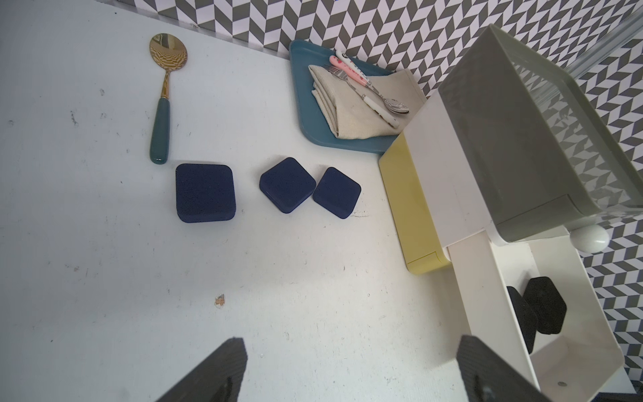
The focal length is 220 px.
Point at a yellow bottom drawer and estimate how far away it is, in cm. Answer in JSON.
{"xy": [411, 208], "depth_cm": 33.1}
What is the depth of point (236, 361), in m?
0.089
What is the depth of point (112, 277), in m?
0.207
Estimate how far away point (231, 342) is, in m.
0.088
